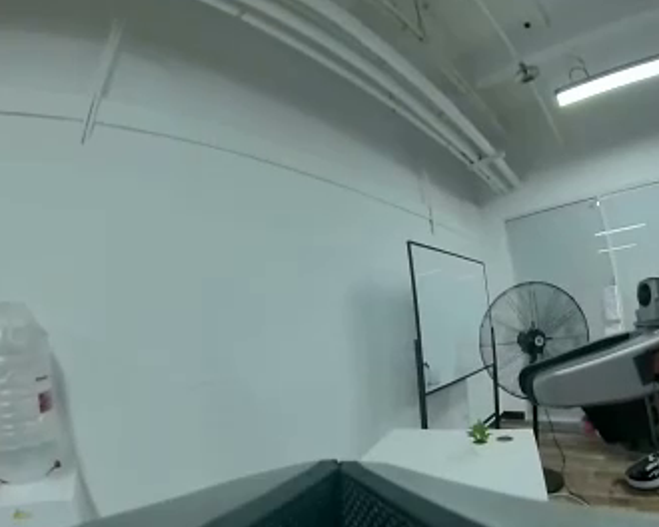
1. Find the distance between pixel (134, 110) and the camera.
3.8 ft.
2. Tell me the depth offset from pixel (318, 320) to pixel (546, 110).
By about 2.5 ft.
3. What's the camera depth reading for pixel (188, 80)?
That's 4.5 ft.
